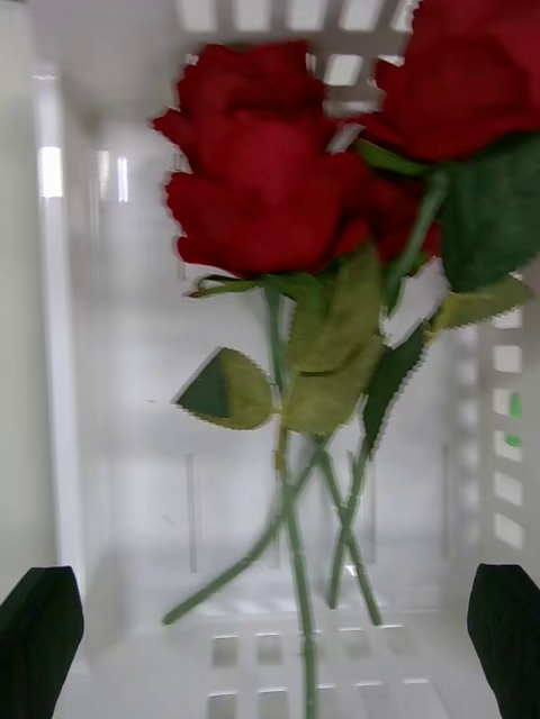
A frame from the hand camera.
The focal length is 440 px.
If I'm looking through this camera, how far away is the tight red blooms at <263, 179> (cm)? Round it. That's 16 centimeters.
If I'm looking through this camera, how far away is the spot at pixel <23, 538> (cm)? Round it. That's 27 centimeters.
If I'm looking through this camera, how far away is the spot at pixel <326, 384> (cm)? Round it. That's 18 centimeters.
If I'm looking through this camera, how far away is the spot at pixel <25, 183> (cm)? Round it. That's 26 centimeters.
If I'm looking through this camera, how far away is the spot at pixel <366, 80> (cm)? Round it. That's 24 centimeters.
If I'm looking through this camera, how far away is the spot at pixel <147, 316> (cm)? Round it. That's 26 centimeters.
